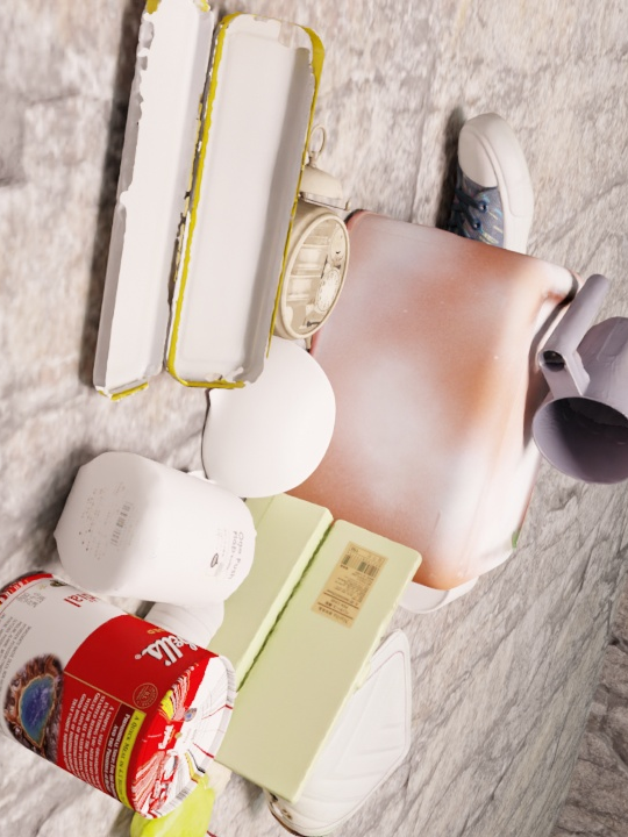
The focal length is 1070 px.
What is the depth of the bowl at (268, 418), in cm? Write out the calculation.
Opposite edges: (272, 339), (272, 496)
Real size ~ 10.6 cm
Size in the image = 496 - 339 = 157 px
Depth = focal length * real size / size in the image = 1070 * 10.6 / 157 = 72.2 cm
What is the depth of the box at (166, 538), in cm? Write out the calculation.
Opposite edges: (53, 534), (255, 533)
Real size ~ 11.8 cm
Size in the image = sqrt((255 - 53)**2 + (534 - 533)**2) = 202 px
Depth = focal length * real size / size in the image = 1070 * 11.8 / 202 = 62.5 cm
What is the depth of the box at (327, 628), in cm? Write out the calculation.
Opposite edges: (349, 522), (232, 771)
Real size ~ 18.4 cm
Size in the image = sqrt((349 - 232)**2 + (771 - 522)**2) = 275 px
Depth = focal length * real size / size in the image = 1070 * 18.4 / 275 = 71.6 cm
